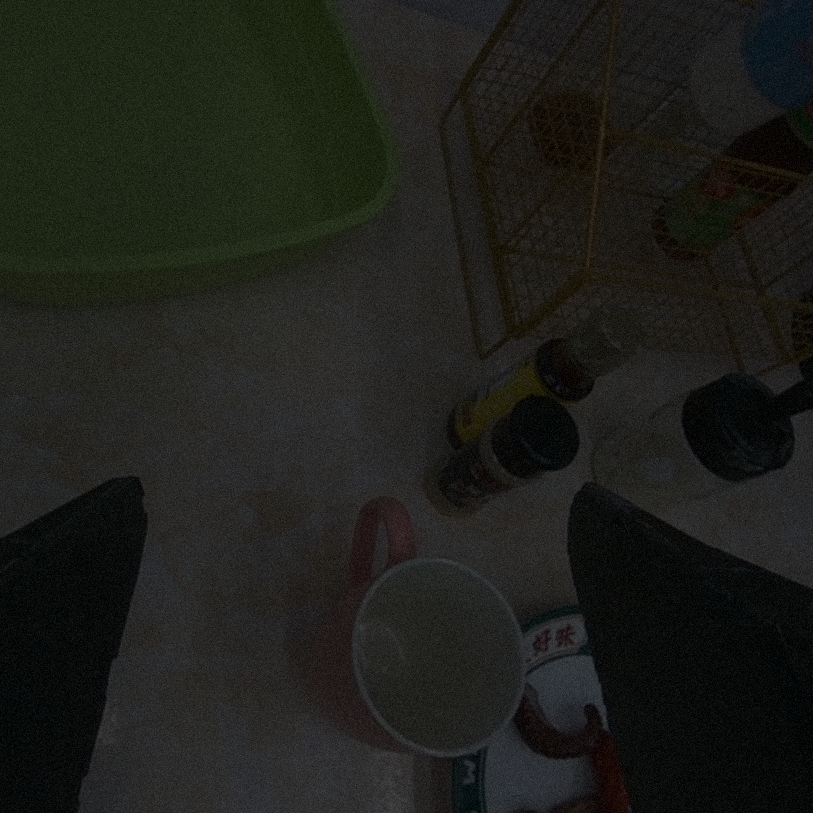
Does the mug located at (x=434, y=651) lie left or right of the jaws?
Right.
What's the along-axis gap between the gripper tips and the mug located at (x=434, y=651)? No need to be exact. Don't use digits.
Six centimetres.
